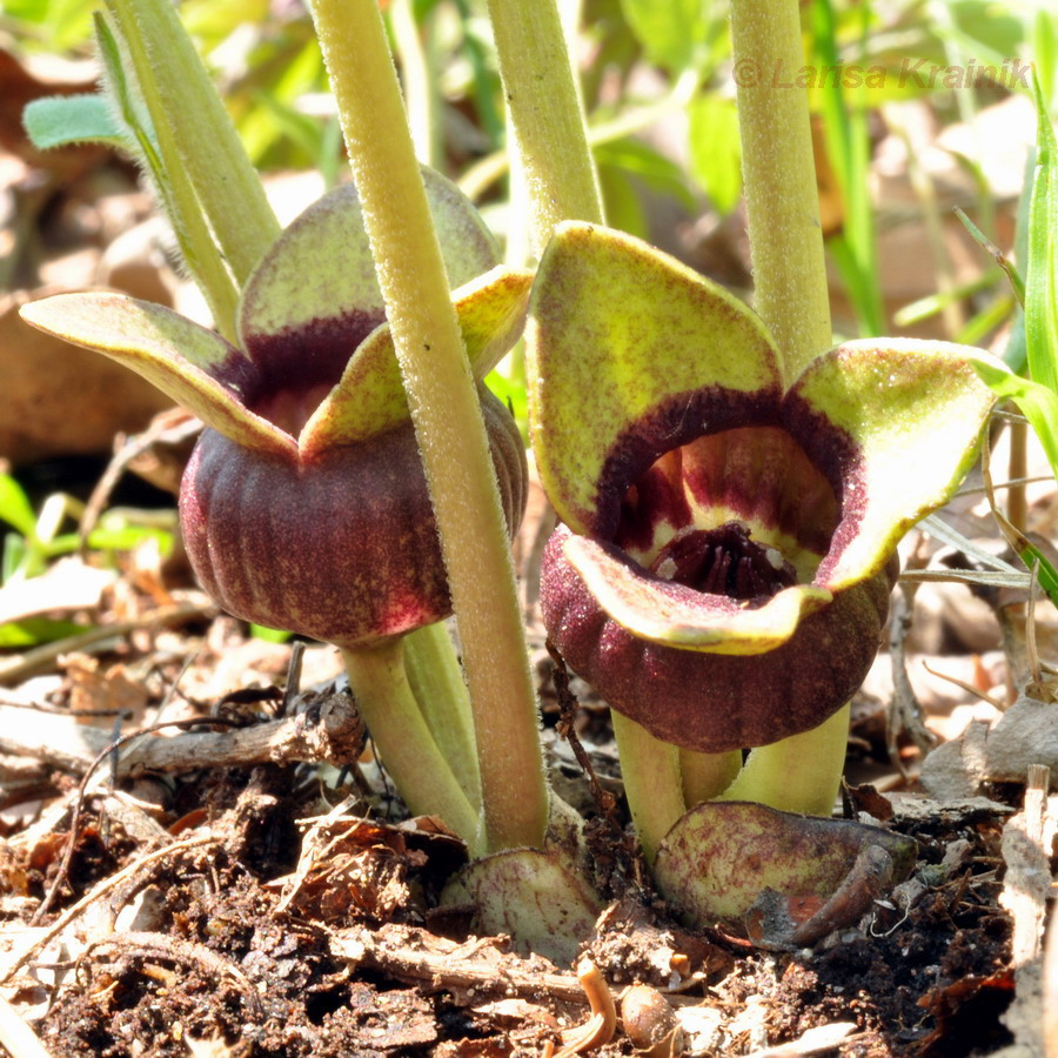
the dry stick @ (449,963) - width = 2 mm
the dry stick @ (449,963) depth estimate = 86 mm
the dry stick @ (449,963) longest visible dimension = 11 mm
